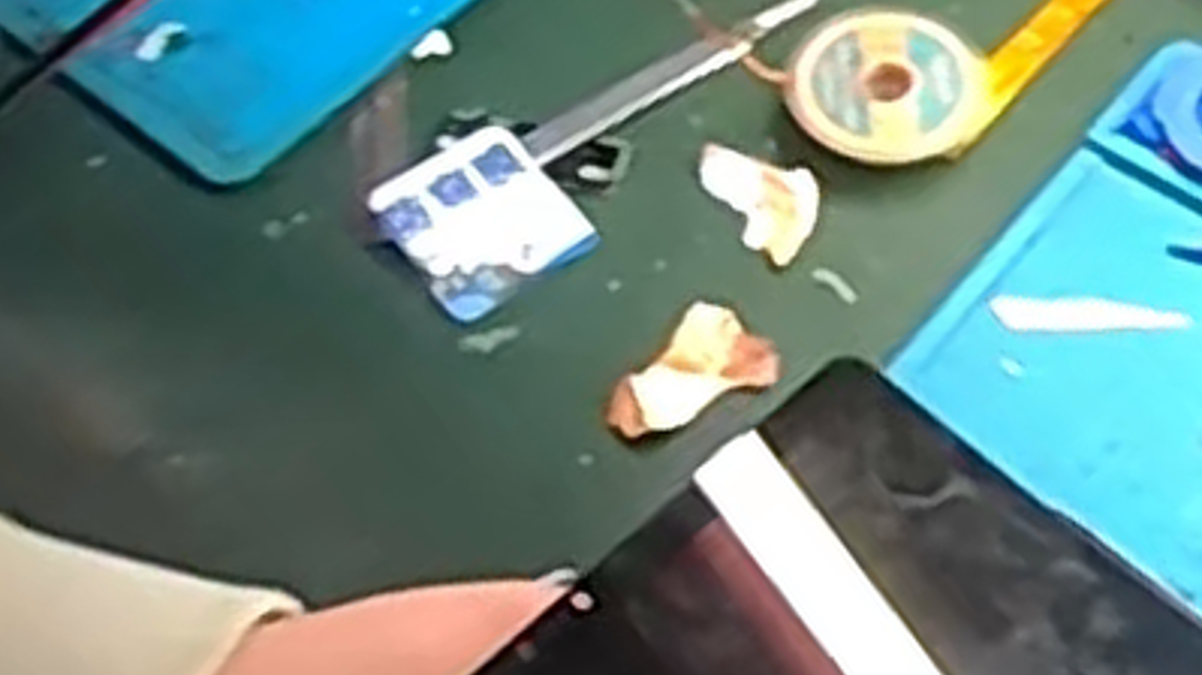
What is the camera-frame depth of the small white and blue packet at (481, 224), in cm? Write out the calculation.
Opposite edges: (400, 256), (543, 164)
Real size parallel to the image plane ≈ 3.9 cm
Apparent size = √((543 − 400)² + (256 − 164)²) = 170 px
Focal length ≈ 1940 px
Depth = focal length × real size / apparent size = 1940 × 3.9 / 170 = 44.5 cm
